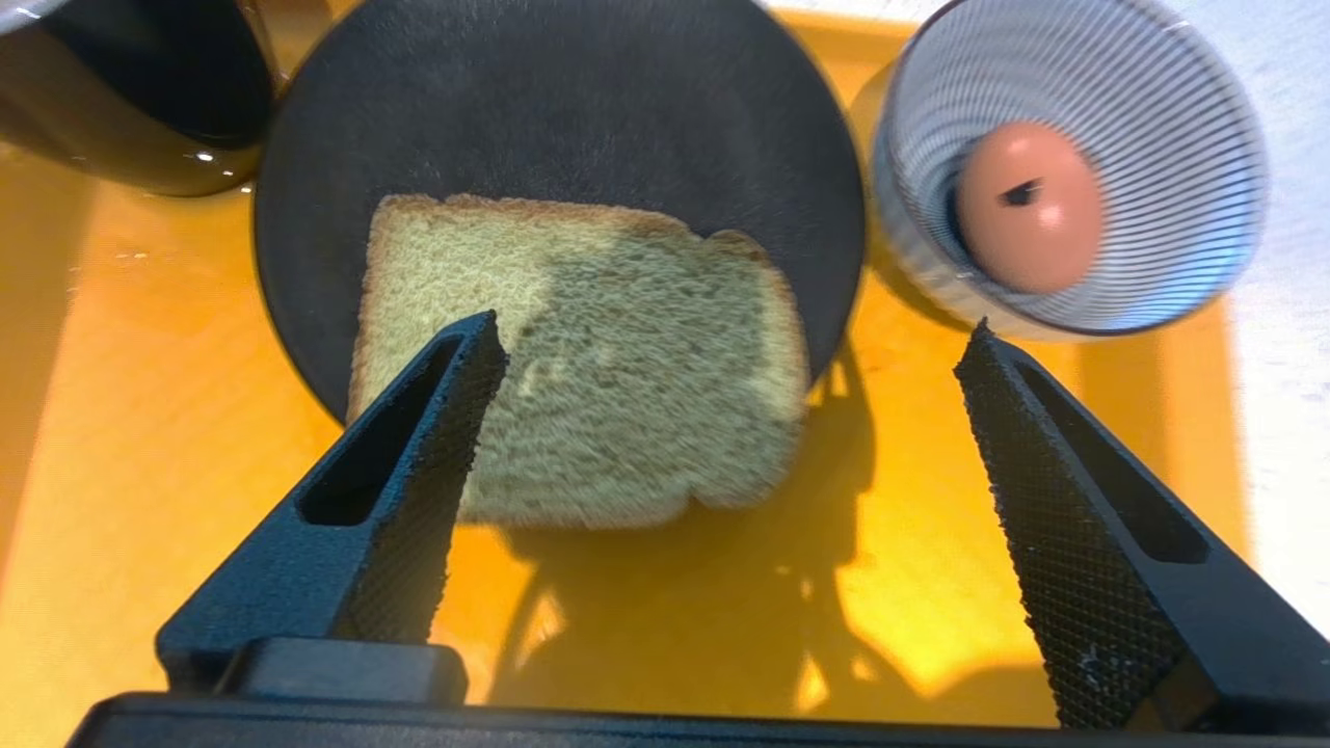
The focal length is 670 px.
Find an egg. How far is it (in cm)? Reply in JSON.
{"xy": [1029, 208], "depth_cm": 21.0}
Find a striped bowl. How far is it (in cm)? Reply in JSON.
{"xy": [1175, 181], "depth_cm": 21.5}
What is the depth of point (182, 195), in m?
0.226
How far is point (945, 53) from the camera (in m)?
0.212
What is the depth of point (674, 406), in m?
0.199
